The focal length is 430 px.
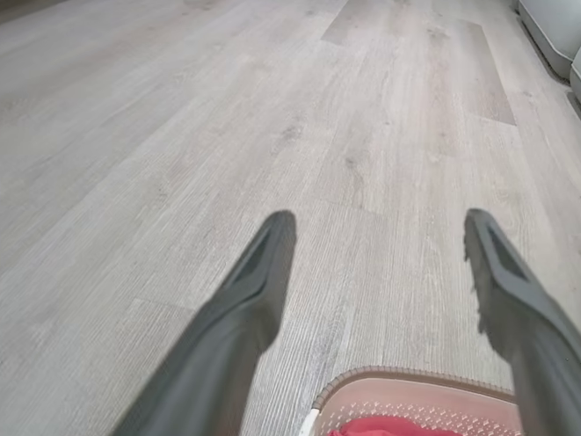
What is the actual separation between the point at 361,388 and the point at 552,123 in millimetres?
1284

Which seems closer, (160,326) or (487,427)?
(487,427)

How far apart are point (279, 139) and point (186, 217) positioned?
1.068 ft

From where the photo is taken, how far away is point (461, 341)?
66.8 centimetres

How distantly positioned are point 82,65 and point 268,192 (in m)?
0.670

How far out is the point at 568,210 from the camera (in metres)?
0.950

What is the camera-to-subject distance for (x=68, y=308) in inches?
26.73

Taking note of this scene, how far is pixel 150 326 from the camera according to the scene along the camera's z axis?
2.181 ft

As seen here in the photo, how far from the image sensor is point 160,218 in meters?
0.820

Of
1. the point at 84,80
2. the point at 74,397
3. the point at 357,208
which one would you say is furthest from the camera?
the point at 84,80

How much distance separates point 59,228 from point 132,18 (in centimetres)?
97.4

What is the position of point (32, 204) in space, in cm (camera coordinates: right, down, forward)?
(-42.4, -2.7, 82.0)

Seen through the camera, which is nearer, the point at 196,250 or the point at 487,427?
the point at 487,427

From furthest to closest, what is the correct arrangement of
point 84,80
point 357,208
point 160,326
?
point 84,80 > point 357,208 > point 160,326

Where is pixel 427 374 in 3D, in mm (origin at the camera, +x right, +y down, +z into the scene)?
(145, 168, 458)

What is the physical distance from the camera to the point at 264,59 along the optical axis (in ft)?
4.494

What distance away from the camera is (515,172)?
105.5 centimetres

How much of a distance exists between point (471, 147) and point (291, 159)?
52.4cm

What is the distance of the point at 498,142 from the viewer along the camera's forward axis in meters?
1.171

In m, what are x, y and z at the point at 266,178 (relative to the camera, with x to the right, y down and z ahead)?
(-0.049, -0.083, 0.929)

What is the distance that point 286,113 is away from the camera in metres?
1.134

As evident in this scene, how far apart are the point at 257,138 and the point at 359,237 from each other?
372mm

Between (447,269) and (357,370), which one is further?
(447,269)
